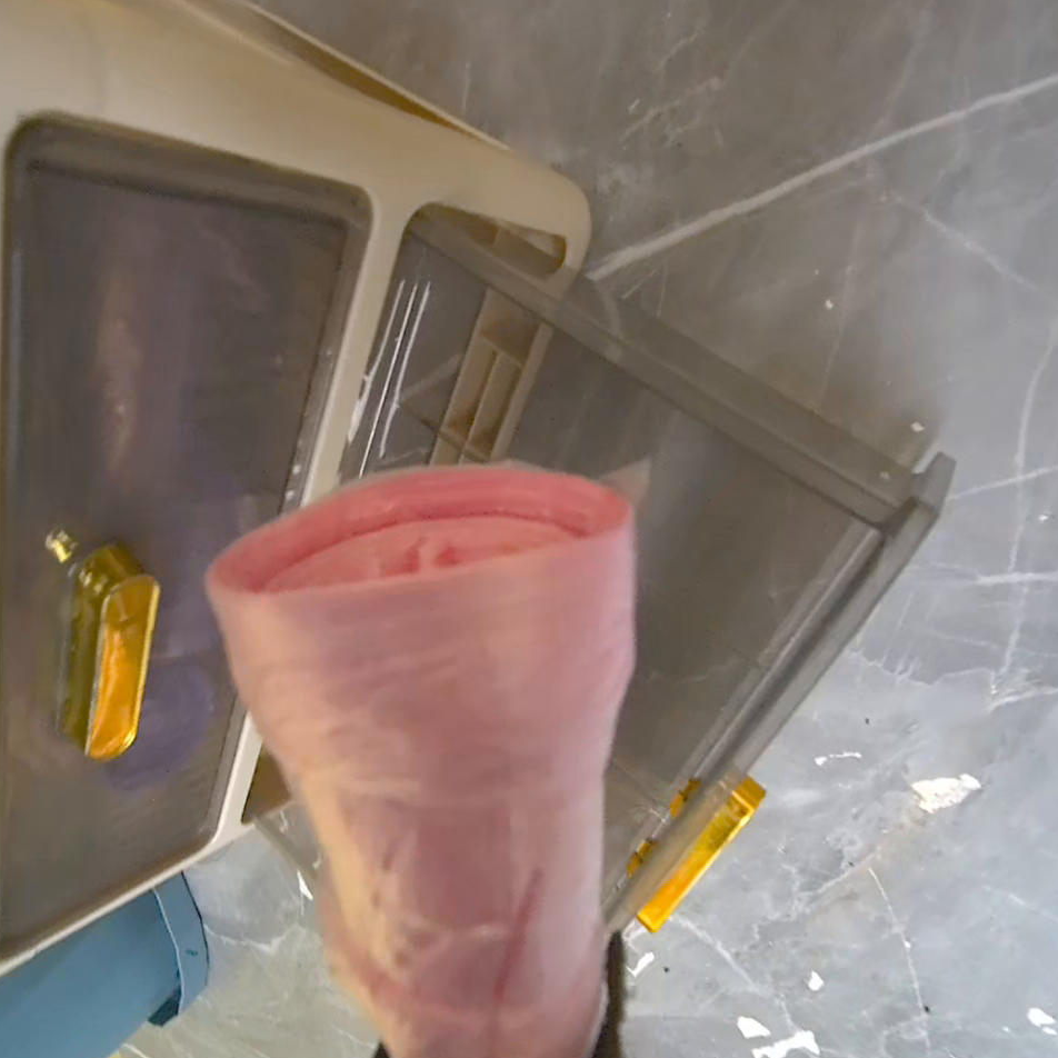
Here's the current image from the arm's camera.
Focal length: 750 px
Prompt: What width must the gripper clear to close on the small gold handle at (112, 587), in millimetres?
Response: 17 millimetres

